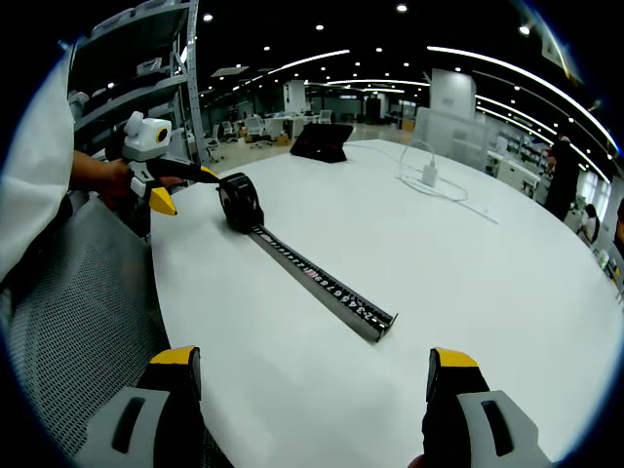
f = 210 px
Give the 3D distance separating point column 327, row 76 and point column 218, row 255. Answer: Approx. 21.0 feet
Can you tell if point column 341, row 82 is closer to the camera than point column 218, row 255? Answer: No
Point column 256, row 96 vs point column 168, row 132, which is nearer the lens? Answer: Point column 168, row 132
Point column 397, row 106 — depth? Answer: Approx. 13.8 feet
Work out how far point column 364, row 113 is from the camera's viewpoint. Answer: Approx. 15.6 feet
How far is point column 256, row 96 away from point column 168, row 132? Answer: Approx. 20.1 feet
What is the distance between point column 397, row 106 and point column 364, row 113, measured point to point? Answer: Approx. 3.2 feet
